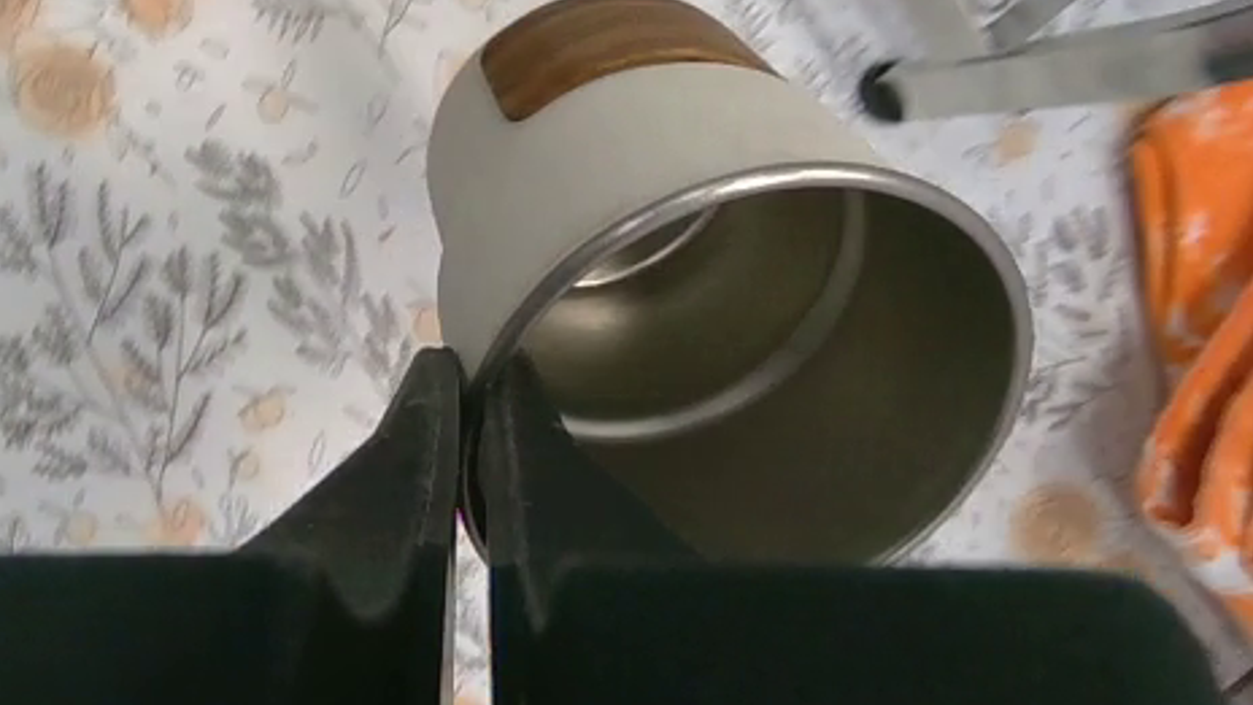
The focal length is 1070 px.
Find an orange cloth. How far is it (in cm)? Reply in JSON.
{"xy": [1238, 168], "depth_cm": 40.9}
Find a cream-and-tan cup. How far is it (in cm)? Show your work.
Position in the image: (765, 322)
Endpoints: (448, 92), (973, 482)
Size in the image = √((973 − 448)² + (482 − 92)²) = 654 px
True size ≈ 10.3 cm
Distance = focal length × true size ÷ size in the image = 1070 × 10.3 ÷ 654 = 16.9 cm
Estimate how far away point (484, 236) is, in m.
0.144
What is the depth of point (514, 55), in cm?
17.5
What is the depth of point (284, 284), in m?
0.347
